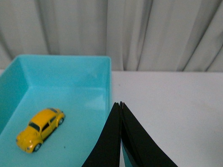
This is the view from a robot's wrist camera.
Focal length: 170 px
Prompt: What would you say the width of the yellow beetle toy at (40, 129) is? Roughly is fine. Answer in a sentence.
Response: To grasp the yellow beetle toy at (40, 129), the gripper must open about 2 inches.

Prompt: Camera distance of the yellow beetle toy at (40, 129)? Roughly is fine. Answer in a sentence.
Response: The range from the camera to the yellow beetle toy at (40, 129) is 12 inches.

